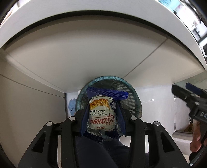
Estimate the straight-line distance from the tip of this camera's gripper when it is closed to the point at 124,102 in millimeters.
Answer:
313

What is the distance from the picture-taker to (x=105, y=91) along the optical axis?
11.3 centimetres

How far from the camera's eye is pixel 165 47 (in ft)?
0.470

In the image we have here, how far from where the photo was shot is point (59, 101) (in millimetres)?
554

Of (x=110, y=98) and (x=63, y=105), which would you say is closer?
(x=110, y=98)

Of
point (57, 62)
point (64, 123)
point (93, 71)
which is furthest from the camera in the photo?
point (93, 71)

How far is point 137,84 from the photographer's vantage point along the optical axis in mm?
570

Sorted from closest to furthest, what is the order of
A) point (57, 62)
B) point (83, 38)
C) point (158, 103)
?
point (83, 38) → point (57, 62) → point (158, 103)

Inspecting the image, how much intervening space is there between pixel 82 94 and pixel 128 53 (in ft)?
0.755

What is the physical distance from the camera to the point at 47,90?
0.387 m

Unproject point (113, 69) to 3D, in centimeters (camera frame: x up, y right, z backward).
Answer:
(5.6, 3.6, -27.5)

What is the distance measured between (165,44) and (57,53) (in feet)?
0.852

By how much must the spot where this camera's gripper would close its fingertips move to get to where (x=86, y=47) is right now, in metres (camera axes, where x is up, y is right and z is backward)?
(0.113, -0.033, -0.021)

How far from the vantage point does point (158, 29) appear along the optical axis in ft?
0.299

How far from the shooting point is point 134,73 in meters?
0.329

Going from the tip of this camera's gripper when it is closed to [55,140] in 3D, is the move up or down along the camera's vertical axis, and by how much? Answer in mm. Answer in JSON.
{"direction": "down", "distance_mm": 18}

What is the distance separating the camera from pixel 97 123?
8.9 centimetres

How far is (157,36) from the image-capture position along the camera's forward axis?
0.369ft

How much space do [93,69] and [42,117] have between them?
0.344m

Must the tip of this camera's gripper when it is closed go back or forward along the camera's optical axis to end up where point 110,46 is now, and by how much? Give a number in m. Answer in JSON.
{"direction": "forward", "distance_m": 0.026}

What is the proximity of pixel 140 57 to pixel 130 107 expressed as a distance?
0.256 meters

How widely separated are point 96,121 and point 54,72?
24.0 cm

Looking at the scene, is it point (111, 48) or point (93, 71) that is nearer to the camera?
point (111, 48)

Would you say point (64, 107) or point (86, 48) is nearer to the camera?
point (86, 48)

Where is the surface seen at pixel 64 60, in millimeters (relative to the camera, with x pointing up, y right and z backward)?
(65, -98, -182)

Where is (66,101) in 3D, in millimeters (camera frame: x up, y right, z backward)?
(-170, -378, -749)

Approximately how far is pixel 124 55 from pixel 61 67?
7.29 inches
